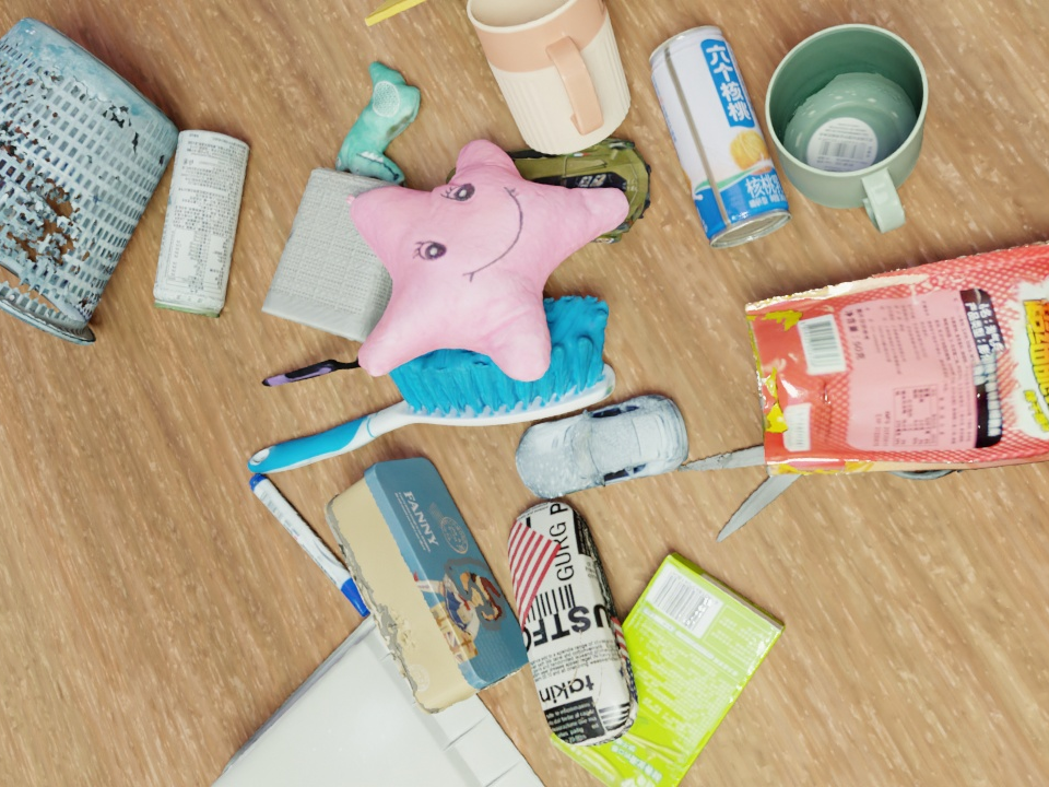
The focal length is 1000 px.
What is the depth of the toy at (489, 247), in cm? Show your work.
Opposite edges: (350, 215), (627, 215)
True size across the view ≈ 18.0 cm
Size in pixels = 627 − 350 = 277 px
Depth = focal length × true size ÷ size in pixels = 1000 × 18.0 ÷ 277 = 65.0 cm
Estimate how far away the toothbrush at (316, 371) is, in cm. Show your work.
Opposite edges: (261, 383), (355, 361)
True size across the view ≈ 7.2 cm
Size in pixels = √((355 − 261)² + (383 − 361)²) = 97 px
Depth = focal length × true size ÷ size in pixels = 1000 × 7.2 ÷ 97 = 74.2 cm
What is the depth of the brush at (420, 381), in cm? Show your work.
Opposite edges: (251, 457), (614, 383)
True size across the view ≈ 27.0 cm
Size in pixels = √((614 − 251)² + (457 − 383)²) = 370 px
Depth = focal length × true size ÷ size in pixels = 1000 × 27.0 ÷ 370 = 73.0 cm
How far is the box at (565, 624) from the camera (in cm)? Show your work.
Opposite edges: (539, 502), (599, 744)
True size across the view ≈ 16.6 cm
Size in pixels = √((599 − 539)² + (744 − 502)²) = 249 px
Depth = focal length × true size ÷ size in pixels = 1000 × 16.6 ÷ 249 = 66.7 cm
